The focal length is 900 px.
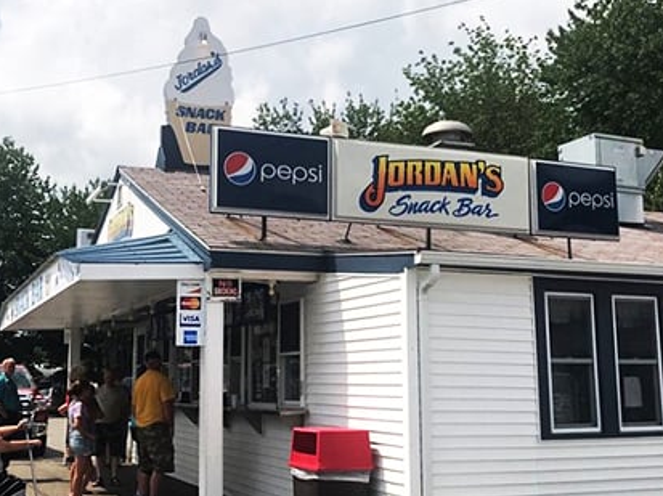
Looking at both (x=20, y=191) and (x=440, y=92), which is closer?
(x=440, y=92)

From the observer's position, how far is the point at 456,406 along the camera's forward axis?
8.52 meters

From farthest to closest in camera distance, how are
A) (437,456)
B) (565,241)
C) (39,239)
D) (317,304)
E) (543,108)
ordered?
(39,239) > (543,108) > (565,241) > (317,304) > (437,456)

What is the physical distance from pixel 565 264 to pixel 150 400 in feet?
16.4

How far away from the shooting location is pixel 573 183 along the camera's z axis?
11.2 m

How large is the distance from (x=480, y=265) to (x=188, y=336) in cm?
303

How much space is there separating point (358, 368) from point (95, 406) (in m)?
4.18

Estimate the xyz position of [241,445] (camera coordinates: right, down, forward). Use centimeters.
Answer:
(-120, 263, 1194)

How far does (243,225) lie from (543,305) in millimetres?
3957

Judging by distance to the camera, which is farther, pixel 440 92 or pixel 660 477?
pixel 440 92

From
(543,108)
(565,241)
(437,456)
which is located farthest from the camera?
(543,108)

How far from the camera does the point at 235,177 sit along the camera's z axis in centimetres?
989

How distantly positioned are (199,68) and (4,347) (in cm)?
3327

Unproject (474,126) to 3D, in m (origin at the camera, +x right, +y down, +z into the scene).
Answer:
(5.50, -4.70, 34.86)

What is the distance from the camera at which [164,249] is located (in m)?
10.2

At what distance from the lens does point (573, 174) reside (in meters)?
11.3

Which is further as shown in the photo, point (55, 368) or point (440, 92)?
point (55, 368)

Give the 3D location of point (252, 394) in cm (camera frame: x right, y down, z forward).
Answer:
(-105, 194, 1190)

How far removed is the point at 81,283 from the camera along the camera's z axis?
407 inches

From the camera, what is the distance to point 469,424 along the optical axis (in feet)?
28.0

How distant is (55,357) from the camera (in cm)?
4537

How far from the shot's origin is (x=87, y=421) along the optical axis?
37.2 feet

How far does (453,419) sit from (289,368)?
9.76 ft
